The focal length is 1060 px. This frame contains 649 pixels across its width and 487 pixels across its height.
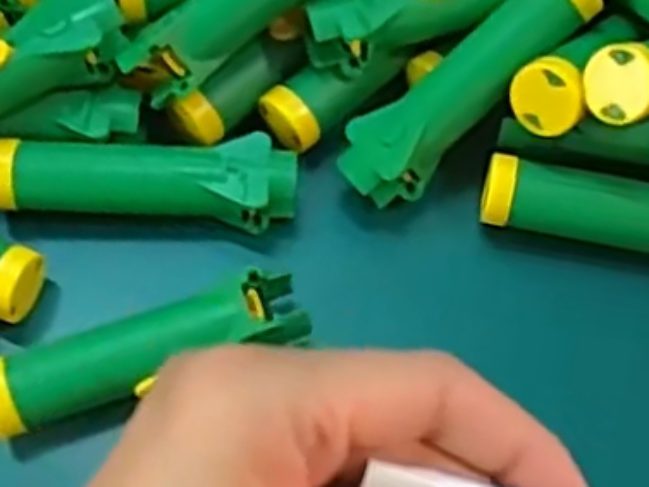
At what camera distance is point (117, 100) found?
29.1cm

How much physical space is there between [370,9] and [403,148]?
0.127 feet

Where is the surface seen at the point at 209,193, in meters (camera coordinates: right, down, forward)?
(-0.031, -0.013, 0.282)

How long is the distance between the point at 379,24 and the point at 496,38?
31mm

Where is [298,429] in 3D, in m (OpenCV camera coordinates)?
(-0.005, 0.036, 0.202)

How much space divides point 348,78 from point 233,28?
36 mm

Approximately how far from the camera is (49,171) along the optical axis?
0.28 m

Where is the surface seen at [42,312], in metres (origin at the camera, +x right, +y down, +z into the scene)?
(-0.078, 0.019, 0.293)

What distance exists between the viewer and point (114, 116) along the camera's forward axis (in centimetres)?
28.8

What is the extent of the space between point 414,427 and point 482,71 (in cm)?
11.0

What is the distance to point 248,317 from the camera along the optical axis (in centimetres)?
26.3

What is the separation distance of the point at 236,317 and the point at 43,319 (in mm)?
63

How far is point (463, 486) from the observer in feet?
0.71

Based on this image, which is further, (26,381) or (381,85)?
(381,85)

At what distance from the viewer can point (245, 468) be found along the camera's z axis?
199mm

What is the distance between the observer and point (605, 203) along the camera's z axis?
28.2 cm

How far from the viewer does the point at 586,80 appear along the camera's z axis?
263 mm

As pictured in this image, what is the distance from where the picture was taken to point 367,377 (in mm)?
211

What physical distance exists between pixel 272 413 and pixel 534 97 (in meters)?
0.12

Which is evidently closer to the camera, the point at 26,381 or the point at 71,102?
the point at 26,381
